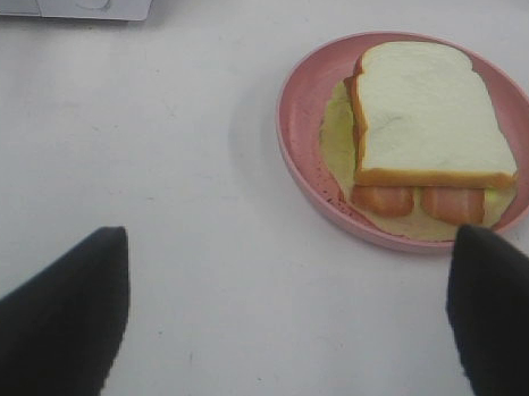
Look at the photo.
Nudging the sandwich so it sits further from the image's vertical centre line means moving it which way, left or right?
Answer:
Right
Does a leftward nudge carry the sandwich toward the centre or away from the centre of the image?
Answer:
Toward the centre
